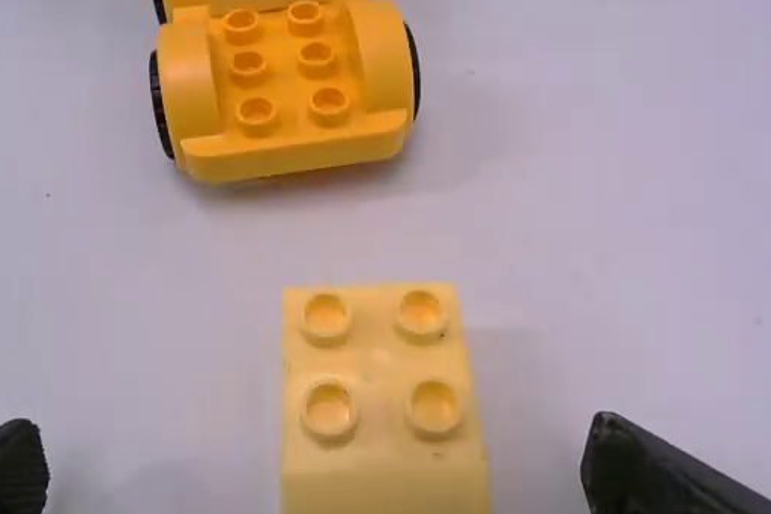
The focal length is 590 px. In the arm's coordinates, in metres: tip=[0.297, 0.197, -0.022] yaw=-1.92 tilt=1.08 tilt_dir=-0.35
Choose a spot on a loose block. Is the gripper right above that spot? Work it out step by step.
Loose block: at (383, 471)
Spot straight below the gripper: (312, 451)
Gap right in the picture ≈ 0.010 m
Gap up in the picture ≈ -0.005 m
Picture right, in the arm's axes = (cos(yaw), sin(yaw)) = (cos(-1.92), sin(-1.92)) = (-0.342, -0.940)
Picture up, in the arm's axes = (-sin(yaw), cos(yaw)) = (0.940, -0.342)
Move = gap right × picture right + gap up × picture up = 0.010 × (-0.342, -0.940) + (-0.005) × (0.940, -0.342) = (-0.008, -0.008) m
Goal = tip + move = (0.297, 0.197) + (-0.008, -0.008) = (0.289, 0.189) m
Length of the move = √((-0.008)² + (-0.008)²) = 0.011 m
Lined up (within 0.02 m)? 0.011 < 0.02, so yes
